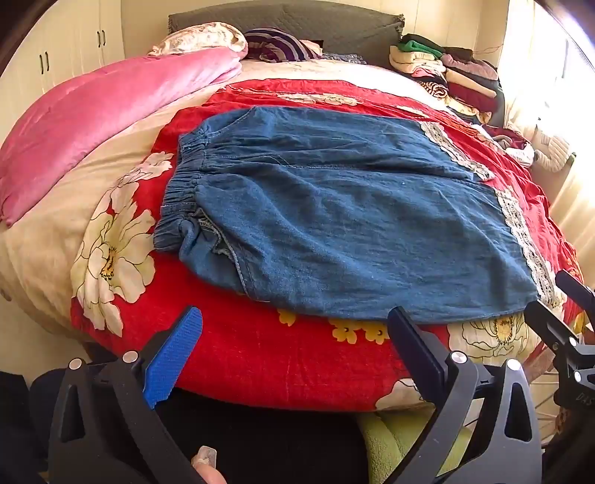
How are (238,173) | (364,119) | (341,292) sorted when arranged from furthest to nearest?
(364,119) → (238,173) → (341,292)

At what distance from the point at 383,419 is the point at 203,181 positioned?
28.4cm

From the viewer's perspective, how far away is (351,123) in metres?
0.349

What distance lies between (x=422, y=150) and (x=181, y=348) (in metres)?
0.428

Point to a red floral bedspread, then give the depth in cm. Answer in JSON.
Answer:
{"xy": [260, 357], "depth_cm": 15.3}

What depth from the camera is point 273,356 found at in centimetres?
15.4

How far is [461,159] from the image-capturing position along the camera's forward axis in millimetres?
347

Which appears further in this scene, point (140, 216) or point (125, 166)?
point (125, 166)

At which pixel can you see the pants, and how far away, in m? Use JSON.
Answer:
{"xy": [335, 209], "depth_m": 0.207}

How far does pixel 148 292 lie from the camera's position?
0.166m

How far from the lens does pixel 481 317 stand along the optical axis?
158mm

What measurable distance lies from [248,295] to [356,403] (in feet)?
0.398

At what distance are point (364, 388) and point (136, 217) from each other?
270mm

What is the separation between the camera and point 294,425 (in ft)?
0.460

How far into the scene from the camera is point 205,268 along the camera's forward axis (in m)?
0.163

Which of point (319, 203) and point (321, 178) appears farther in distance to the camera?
point (321, 178)

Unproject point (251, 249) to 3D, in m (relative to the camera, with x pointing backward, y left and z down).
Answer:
(-0.167, 0.033, 0.003)

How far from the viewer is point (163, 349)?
0.228 ft

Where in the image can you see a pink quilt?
(104, 112)

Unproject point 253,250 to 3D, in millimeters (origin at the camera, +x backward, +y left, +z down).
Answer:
(-167, 31, 4)
